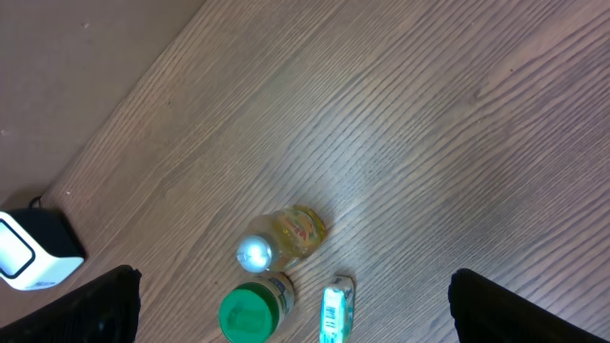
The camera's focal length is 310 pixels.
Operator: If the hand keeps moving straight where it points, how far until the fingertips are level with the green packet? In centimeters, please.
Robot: 18.2 centimeters.
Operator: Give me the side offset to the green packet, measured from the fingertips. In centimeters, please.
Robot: Right 3.9 centimeters.
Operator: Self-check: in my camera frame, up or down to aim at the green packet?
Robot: Down.
